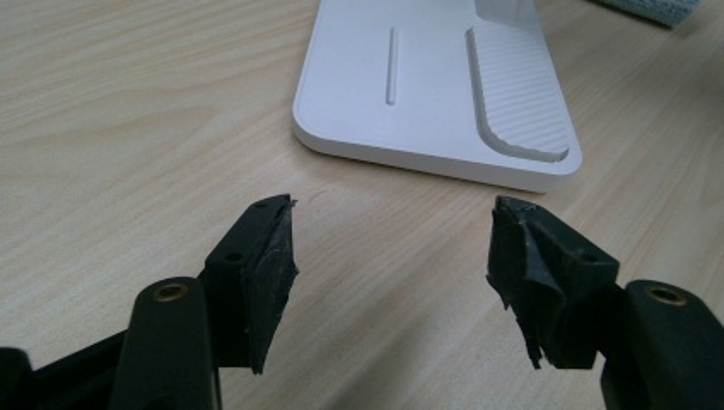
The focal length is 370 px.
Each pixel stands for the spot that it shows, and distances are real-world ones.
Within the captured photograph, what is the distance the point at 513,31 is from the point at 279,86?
0.13 metres

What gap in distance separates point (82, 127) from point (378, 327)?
13.2 centimetres

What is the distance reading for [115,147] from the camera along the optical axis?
0.450 ft

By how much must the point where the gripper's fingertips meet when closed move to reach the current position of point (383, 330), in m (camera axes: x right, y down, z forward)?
(-0.003, 0.033, 0.007)

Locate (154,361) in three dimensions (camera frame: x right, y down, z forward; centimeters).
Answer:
(-2.9, 2.1, 5.1)

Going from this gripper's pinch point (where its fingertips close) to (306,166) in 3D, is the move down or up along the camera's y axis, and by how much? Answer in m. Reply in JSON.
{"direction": "up", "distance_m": 0.023}

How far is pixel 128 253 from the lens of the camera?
0.12m

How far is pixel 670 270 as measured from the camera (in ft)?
0.51

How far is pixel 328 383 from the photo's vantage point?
109mm

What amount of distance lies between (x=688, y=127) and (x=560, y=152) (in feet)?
0.39

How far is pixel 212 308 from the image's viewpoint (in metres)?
0.07

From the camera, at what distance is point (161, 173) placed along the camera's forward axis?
13.5cm

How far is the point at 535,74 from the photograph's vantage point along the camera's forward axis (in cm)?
18.1

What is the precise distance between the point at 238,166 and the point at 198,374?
4.14 inches

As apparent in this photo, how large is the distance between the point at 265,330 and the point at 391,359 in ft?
0.18

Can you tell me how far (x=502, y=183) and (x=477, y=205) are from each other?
17mm

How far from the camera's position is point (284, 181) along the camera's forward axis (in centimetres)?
14.3

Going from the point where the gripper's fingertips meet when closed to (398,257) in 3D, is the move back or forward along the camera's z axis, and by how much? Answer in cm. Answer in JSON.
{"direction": "forward", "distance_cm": 2.2}

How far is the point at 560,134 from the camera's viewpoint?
0.535ft

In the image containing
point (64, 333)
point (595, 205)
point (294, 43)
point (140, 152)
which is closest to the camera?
point (64, 333)

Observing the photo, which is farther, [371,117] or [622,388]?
[371,117]

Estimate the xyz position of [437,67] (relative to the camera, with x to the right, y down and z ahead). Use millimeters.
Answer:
(36, -66, 177)

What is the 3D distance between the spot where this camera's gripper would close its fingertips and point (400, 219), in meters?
0.03

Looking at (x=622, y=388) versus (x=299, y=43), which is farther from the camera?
(x=299, y=43)

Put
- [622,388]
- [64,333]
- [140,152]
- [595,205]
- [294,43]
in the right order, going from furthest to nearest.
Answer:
1. [294,43]
2. [595,205]
3. [140,152]
4. [64,333]
5. [622,388]

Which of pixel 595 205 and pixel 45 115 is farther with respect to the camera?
pixel 595 205

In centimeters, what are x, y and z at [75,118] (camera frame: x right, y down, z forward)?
(-10.9, -3.3, 14.1)
